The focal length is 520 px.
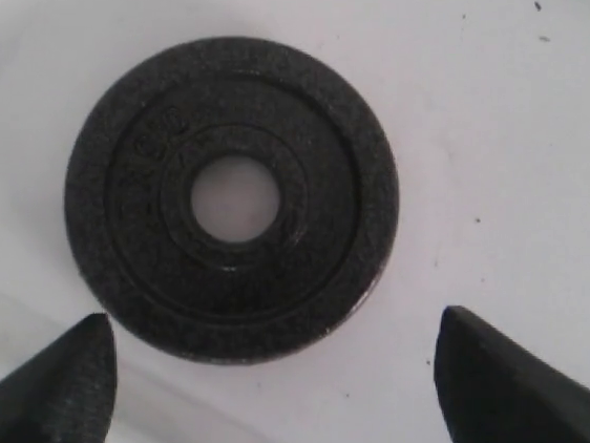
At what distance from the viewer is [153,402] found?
15.0 centimetres

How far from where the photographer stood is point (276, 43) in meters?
0.142

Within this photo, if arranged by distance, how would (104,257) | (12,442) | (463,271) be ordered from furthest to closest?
(463,271)
(104,257)
(12,442)

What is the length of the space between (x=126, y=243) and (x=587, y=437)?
11.0 cm

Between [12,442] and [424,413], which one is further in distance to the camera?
[424,413]

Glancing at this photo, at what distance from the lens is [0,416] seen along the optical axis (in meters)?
0.075

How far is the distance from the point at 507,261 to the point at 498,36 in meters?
0.070

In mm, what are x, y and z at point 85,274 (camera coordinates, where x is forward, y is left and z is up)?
(138, 56, -14)

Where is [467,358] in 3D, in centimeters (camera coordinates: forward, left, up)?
(10.4, -3.4, -2.7)

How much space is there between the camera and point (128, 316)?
137 millimetres

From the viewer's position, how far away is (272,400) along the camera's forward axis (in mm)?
154

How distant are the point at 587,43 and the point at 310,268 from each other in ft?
0.368

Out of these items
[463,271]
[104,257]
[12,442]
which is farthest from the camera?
[463,271]

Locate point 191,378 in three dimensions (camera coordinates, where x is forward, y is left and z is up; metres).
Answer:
(0.152, 0.030, -0.046)

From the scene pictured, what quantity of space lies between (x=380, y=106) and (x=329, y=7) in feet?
0.113

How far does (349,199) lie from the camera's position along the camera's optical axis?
143 mm

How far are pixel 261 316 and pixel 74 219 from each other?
2.26 inches

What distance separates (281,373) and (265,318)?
0.024 m

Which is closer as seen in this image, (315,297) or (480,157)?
(315,297)

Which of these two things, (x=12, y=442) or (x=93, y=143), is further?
(x=93, y=143)

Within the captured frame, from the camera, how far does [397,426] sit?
0.514 feet

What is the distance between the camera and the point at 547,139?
0.163m

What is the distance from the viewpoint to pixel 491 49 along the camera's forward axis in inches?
6.41
